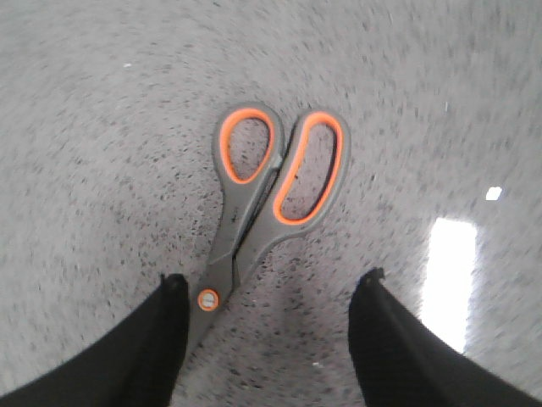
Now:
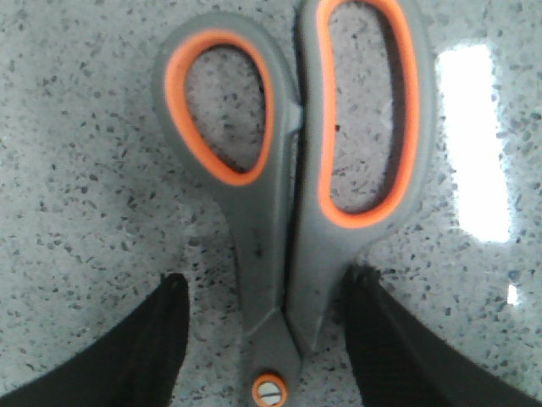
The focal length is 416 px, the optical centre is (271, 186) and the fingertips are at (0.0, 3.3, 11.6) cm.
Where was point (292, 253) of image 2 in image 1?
[250, 228]
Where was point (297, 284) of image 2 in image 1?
[246, 243]
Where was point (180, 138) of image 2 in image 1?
[218, 151]
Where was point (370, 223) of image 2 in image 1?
[293, 224]
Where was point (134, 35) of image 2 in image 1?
[218, 98]
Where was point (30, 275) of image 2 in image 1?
[101, 195]
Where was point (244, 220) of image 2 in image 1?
[232, 201]
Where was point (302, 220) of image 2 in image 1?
[261, 211]
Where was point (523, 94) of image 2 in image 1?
[388, 194]
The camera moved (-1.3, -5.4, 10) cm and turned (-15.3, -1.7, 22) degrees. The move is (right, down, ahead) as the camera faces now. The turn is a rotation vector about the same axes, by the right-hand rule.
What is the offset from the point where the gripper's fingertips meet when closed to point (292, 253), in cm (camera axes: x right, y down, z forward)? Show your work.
In image 1: (250, 228)
Lens distortion: small
Corrected for the turn = (250, 228) rotated by (15.3, 1.7, -22) degrees = (258, 121)
Disparity in y = 121 - 253 = -132 px
Pixels from centre = 121 - 186 = -65 px
Depth = (focal length × move down - pixels from centre × move ahead) / disparity = (416 × (-5.4) - (-65) × 10) / (-132) = (-2246.4 - (-650)) / (-132) = -1596.4 / (-132) = 12.1 cm
Right of the camera = (x - centre x) × depth / focal length = (292 - 271) × 12.1 / 416 = 0.6 cm
Down from the camera = (y - centre y) × depth / focal length = (253 - 186) × 12.1 / 416 = 1.9 cm
From the fingertips = (right, down, depth) - fingertips = (0.6, 1.9, 12.1) - (0.0, 3.3, 11.6) = (0.6, -1.4, 0.5) cm
Between the fingers? maybe
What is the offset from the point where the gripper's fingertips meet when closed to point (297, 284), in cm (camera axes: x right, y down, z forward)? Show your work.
In image 1: (246, 243)
Lens distortion: small
Corrected for the turn = (246, 243) rotated by (15.3, 1.7, -22) degrees = (260, 137)
Disparity in y = 137 - 284 = -147 px
Pixels from centre = 137 - 186 = -49 px
Depth = (focal length × move down - pixels from centre × move ahead) / disparity = (416 × (-5.4) - (-49) × 10) / (-147) = (-2246.4 - (-490)) / (-147) = -1756.4 / (-147) = 11.9 cm
Right of the camera = (x - centre x) × depth / focal length = (297 - 271) × 11.9 / 416 = 0.7 cm
Down from the camera = (y - centre y) × depth / focal length = (284 - 186) × 11.9 / 416 = 2.8 cm
From the fingertips = (right, down, depth) - fingertips = (0.7, 2.8, 11.9) - (0.0, 3.3, 11.6) = (0.7, -0.5, 0.3) cm
Between the fingers? maybe
